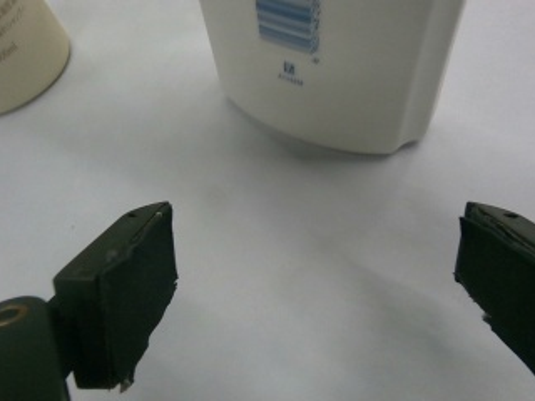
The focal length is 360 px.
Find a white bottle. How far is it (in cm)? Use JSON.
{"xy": [338, 65], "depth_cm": 12.3}
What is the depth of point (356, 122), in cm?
14.3
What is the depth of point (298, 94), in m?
0.14
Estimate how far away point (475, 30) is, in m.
0.19
